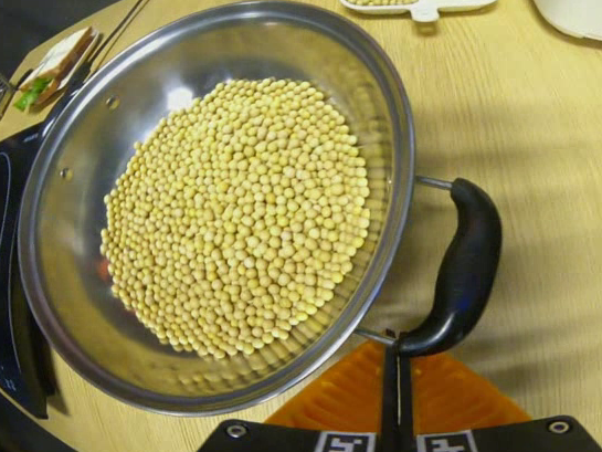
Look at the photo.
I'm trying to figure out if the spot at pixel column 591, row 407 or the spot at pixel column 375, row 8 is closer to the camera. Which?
The spot at pixel column 591, row 407.

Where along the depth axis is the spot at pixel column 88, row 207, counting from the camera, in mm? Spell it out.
Two hundred sixty-three millimetres.

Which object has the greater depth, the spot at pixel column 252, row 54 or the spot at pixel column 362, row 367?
The spot at pixel column 252, row 54.

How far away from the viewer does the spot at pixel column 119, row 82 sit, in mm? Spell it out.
Two hundred fifty millimetres.

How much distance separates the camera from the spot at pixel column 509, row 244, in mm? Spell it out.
One hundred seventy-nine millimetres.

